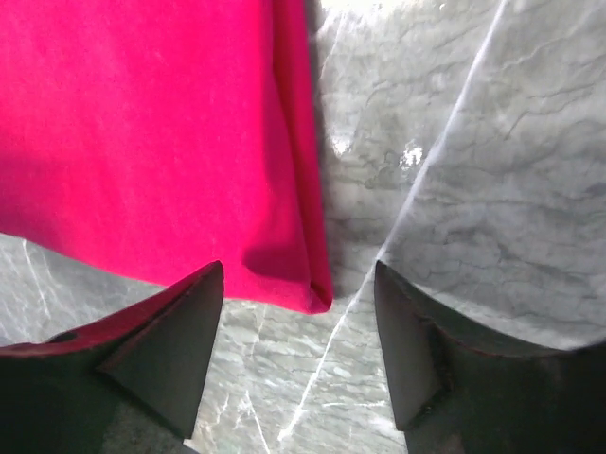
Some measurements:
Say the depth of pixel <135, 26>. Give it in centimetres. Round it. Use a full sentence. The depth of pixel <135, 26> is 14 cm.
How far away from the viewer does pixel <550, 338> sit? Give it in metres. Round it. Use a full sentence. The distance from the camera to pixel <550, 338> is 0.13 m.
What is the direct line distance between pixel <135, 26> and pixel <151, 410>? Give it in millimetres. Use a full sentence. Measured in 3D, the distance from pixel <135, 26> to pixel <151, 410> is 133 mm.
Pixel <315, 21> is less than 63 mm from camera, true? No
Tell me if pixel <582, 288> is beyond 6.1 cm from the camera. Yes
